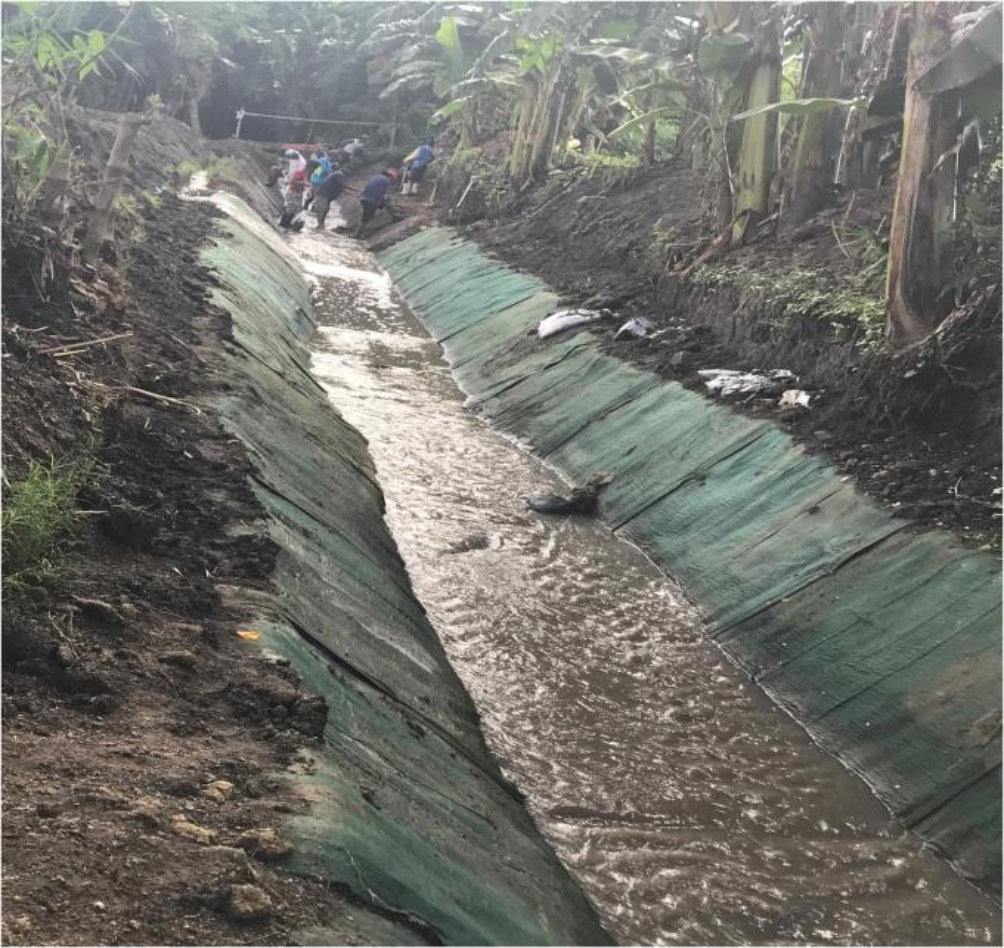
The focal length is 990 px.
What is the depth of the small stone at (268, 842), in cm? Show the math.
Opposite edges: (238, 846), (292, 846)
True size ≈ 13.4 cm
Size in pixels = 292 - 238 = 54 px
Depth = focal length * true size / size in pixels = 990 * 13.4 / 54 = 245.7 cm
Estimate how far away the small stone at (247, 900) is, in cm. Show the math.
Opposite edges: (226, 905), (273, 905)
True size ≈ 10.5 cm
Size in pixels = 273 - 226 = 47 px
Depth = focal length * true size / size in pixels = 990 * 10.5 / 47 = 221.2 cm
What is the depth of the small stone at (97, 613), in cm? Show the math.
Opposite edges: (72, 601), (123, 620)
True size ≈ 18.8 cm
Size in pixels = sqrt((123 - 72)^2 + (620 - 601)^2) = 54 px
Depth = focal length * true size / size in pixels = 990 * 18.8 / 54 = 344.7 cm
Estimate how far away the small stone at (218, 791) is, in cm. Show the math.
Opposite edges: (201, 790), (235, 790)
True size ≈ 9.2 cm
Size in pixels = 235 - 201 = 34 px
Depth = focal length * true size / size in pixels = 990 * 9.2 / 34 = 267.9 cm
